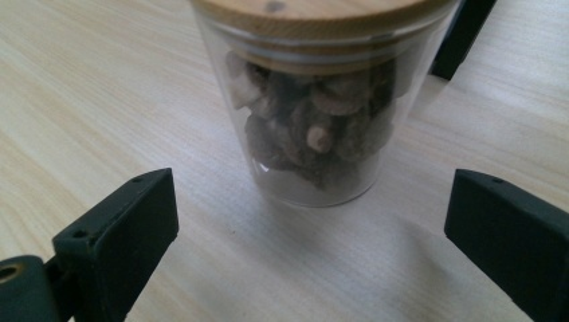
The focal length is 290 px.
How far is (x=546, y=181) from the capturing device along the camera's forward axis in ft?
0.391

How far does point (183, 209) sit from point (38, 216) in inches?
2.57

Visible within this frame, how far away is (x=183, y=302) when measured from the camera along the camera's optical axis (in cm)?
10.5

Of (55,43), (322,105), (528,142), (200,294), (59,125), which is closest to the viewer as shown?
(322,105)

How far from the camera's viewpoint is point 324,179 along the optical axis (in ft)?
0.332

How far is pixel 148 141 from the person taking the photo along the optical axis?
5.67 inches

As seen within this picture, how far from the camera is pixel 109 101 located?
16.0cm

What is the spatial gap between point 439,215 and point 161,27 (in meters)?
0.195

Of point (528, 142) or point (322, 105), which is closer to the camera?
point (322, 105)

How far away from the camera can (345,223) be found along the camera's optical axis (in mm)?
116

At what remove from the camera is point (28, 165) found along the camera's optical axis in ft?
0.464

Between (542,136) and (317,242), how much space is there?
0.373ft

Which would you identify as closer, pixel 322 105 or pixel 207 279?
pixel 322 105

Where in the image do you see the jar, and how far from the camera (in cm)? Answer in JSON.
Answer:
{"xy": [320, 101], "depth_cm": 7.2}

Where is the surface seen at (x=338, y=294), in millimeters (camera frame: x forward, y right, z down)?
(103, 19, 47)

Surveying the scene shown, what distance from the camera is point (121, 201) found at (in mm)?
68

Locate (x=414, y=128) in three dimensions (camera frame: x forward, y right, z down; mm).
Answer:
(137, 61, -15)

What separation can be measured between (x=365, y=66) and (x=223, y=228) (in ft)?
0.278
